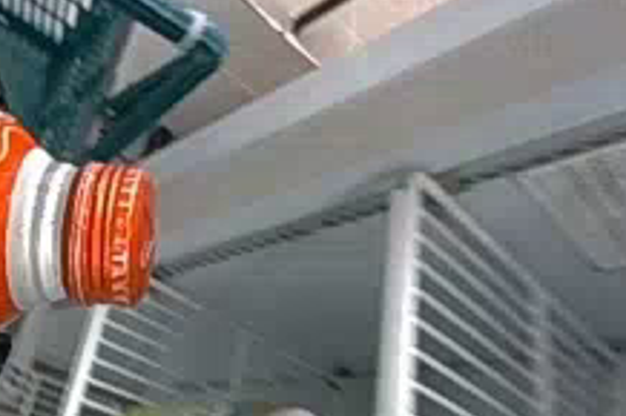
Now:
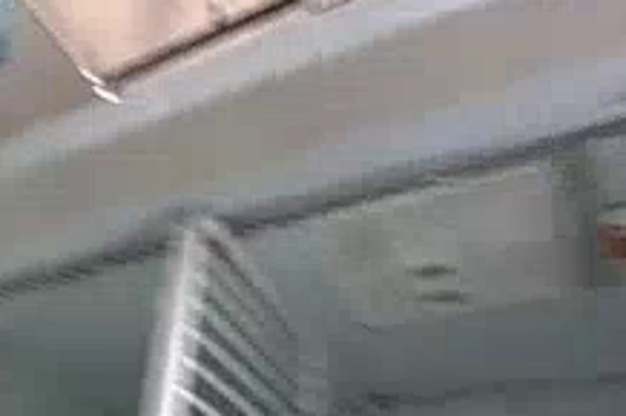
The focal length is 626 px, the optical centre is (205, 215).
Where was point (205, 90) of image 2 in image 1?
[411, 55]
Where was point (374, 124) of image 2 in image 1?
[604, 67]
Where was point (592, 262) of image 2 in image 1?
out of view
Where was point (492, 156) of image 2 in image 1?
out of view
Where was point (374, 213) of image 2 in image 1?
[607, 157]
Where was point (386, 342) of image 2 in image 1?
out of view
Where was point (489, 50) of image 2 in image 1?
out of view
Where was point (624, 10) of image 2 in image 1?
out of view
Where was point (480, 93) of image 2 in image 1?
out of view
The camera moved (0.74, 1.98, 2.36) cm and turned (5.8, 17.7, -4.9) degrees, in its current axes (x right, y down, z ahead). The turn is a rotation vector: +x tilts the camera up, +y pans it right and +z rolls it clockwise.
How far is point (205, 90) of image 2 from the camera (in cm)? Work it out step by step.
Match in image 1: (411, 55)
Lens distortion: small
Corrected for the turn = (411, 55) rotated by (-5.8, -17.7, 4.9) degrees = (218, 137)
Shift in y = 137 − 90 = 47 px
Pixels from centre = 137 − 215 = -78 px
Depth = (focal length × move down − pixels from centre × move ahead) ÷ shift = (626 × 1.98 − (-78) × 2.36) ÷ 47 = (1239.48 − (-184.08)) ÷ 47 = 1423.56 ÷ 47 = 30.3 cm
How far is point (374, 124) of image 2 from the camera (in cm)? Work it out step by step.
Match in image 1: (604, 67)
Lens distortion: small
Corrected for the turn = (604, 67) rotated by (-5.8, -17.7, 4.9) degrees = (374, 169)
Shift in y = 169 − 124 = 45 px
Pixels from centre = 169 − 215 = -46 px
Depth = (focal length × move down − pixels from centre × move ahead) ÷ shift = (626 × 1.98 − (-46) × 2.36) ÷ 45 = (1239.48 − (-108.56)) ÷ 45 = 1348.04 ÷ 45 = 30.0 cm
